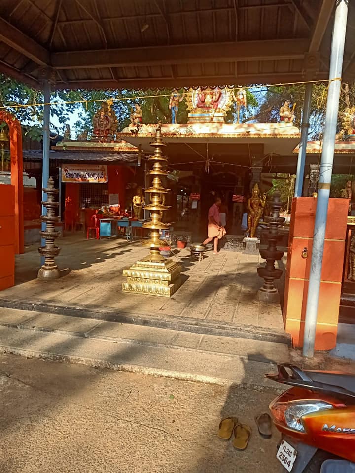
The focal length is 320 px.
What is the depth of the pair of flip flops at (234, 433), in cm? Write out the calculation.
Edges: (219, 422), (249, 442)
Actual size ≈ 27.5 cm
Apparent size = √((249 - 219)² + (442 - 422)²) = 36 px
Distance = focal length × actual size / apparent size = 320 × 27.5 / 36 = 244.4 cm
